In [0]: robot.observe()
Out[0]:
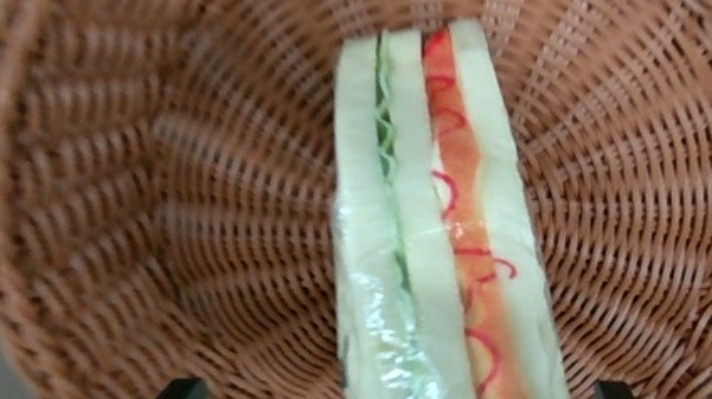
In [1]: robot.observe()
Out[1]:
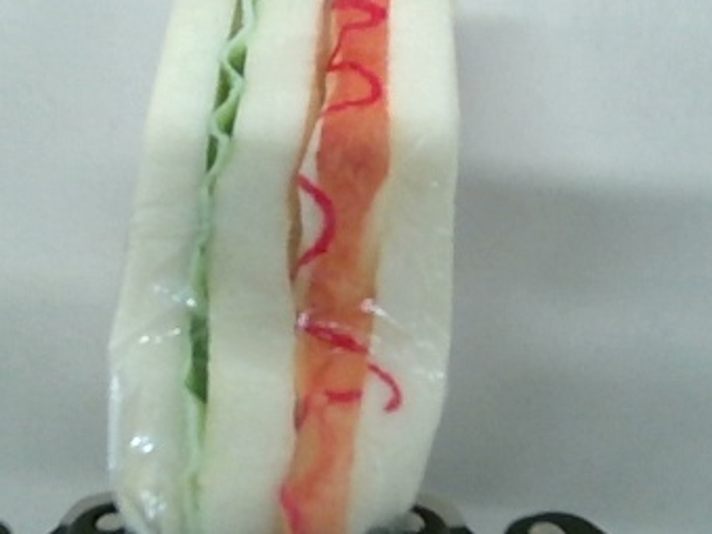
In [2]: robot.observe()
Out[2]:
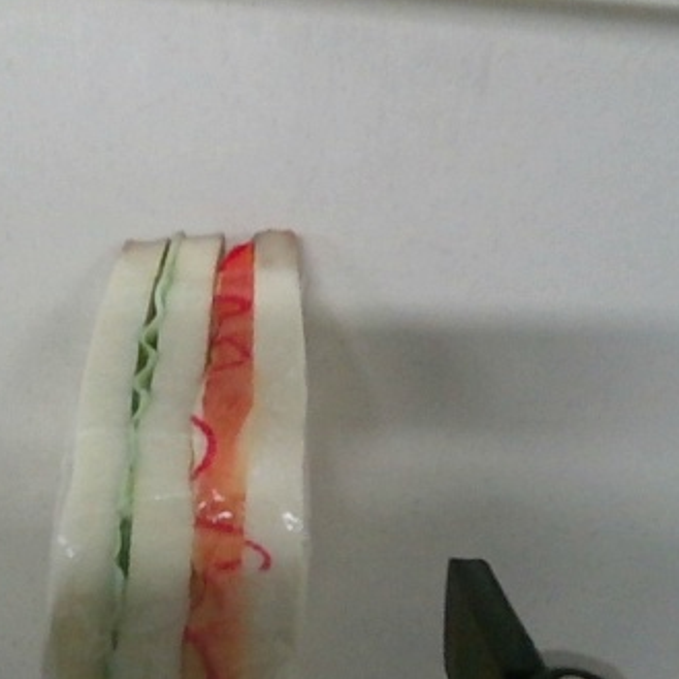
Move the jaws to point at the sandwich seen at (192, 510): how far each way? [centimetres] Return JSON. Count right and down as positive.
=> {"right_cm": -0.3, "down_cm": -2.1}
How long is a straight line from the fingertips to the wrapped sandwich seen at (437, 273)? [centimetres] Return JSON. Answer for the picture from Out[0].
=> {"result_cm": 3.1}
